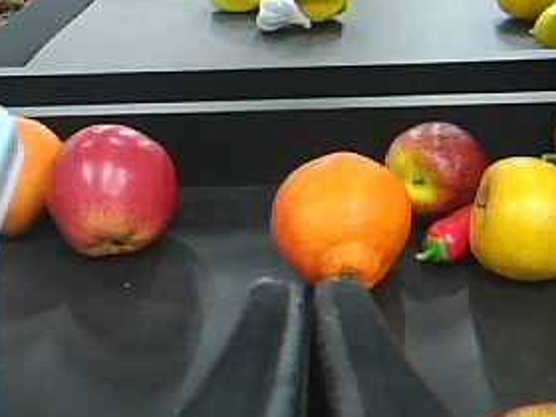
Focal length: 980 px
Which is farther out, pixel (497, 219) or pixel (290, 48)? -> pixel (290, 48)
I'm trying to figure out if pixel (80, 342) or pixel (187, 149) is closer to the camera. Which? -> pixel (80, 342)
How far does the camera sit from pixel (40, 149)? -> roughly 76.9 cm
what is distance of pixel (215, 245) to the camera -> roughly 75.7 cm
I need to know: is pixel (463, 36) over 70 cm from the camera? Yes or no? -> yes
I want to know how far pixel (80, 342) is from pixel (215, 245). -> roughly 14.3 cm
